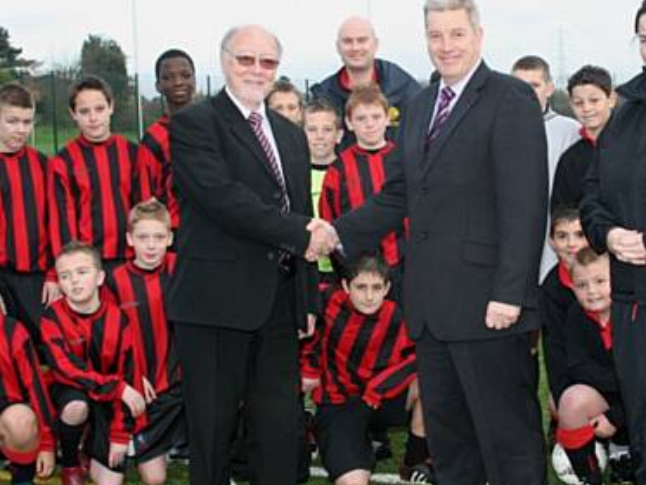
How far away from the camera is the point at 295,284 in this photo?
14.9ft

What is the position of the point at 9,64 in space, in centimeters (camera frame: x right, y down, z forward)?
(-1806, -1027, 6817)

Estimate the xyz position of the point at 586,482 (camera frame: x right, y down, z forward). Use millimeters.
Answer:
(1132, 1034, 4907)

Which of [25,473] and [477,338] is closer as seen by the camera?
[477,338]

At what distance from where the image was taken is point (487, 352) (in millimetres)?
4058

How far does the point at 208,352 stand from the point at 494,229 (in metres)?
1.17

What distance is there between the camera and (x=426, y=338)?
4230 millimetres

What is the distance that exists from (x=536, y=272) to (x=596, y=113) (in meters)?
2.22

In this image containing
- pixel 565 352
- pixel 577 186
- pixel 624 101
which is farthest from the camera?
pixel 577 186

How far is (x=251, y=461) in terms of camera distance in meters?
4.54

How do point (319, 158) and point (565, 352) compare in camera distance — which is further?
point (319, 158)

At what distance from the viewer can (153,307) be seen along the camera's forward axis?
5694mm

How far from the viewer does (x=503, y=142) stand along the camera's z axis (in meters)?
3.97

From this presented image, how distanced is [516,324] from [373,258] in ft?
5.27

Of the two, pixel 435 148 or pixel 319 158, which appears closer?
pixel 435 148

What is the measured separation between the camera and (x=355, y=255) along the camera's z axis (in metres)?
4.61

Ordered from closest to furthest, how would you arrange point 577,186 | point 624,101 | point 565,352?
point 624,101 < point 565,352 < point 577,186

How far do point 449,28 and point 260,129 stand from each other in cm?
85

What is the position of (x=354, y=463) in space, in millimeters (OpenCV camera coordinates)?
(143, 1009, 5284)

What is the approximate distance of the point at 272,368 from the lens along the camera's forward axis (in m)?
4.51

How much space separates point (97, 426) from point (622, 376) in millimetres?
2641

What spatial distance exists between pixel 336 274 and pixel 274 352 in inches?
55.9

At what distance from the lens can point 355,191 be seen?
5807mm
